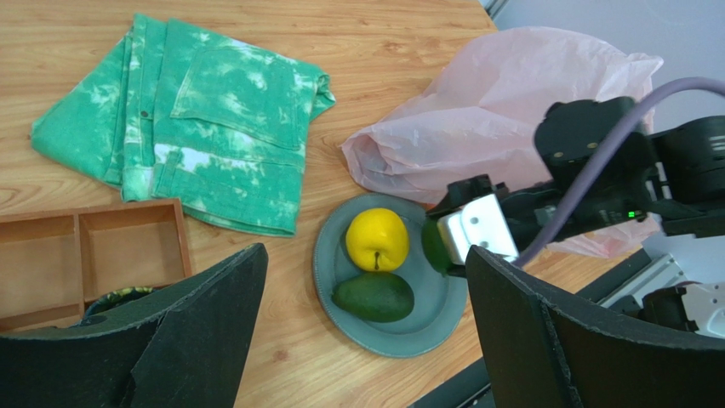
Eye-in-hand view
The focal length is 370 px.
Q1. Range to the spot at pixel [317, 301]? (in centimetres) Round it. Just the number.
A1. 44

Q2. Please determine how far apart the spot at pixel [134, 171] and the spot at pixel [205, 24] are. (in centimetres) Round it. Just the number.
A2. 30

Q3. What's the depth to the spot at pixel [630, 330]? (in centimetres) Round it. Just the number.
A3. 7

